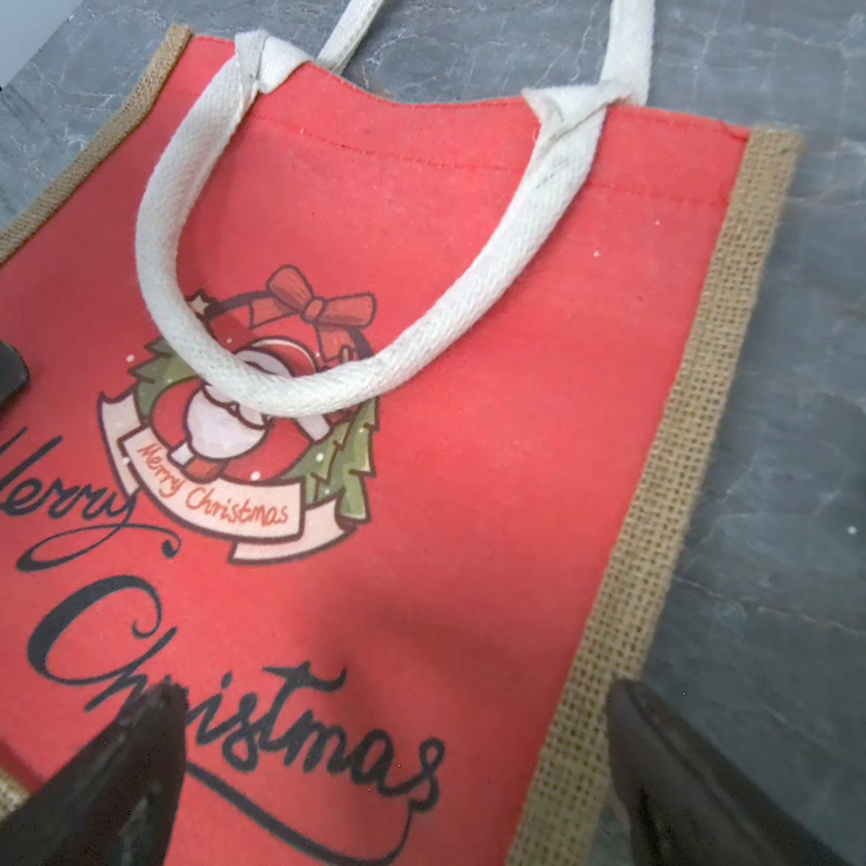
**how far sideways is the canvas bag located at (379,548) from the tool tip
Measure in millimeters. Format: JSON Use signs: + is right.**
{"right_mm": -7}

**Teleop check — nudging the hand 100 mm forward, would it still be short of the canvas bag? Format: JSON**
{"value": false}

